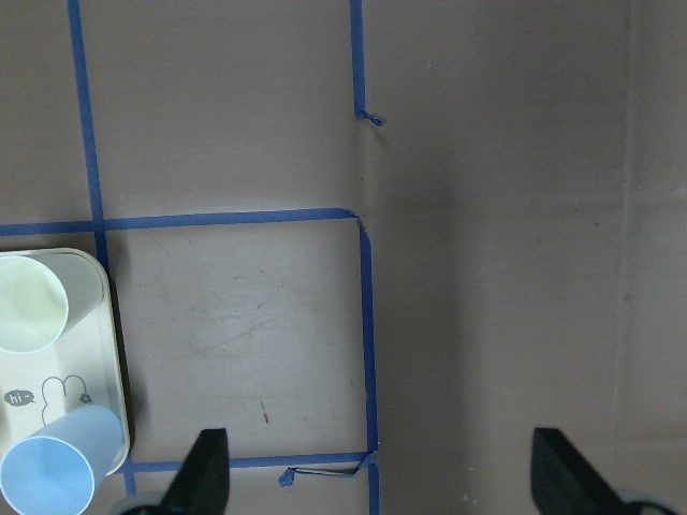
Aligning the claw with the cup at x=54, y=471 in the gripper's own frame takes 27.6 cm to the left and 16.4 cm down.
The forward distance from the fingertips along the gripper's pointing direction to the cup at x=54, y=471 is 26.4 cm.
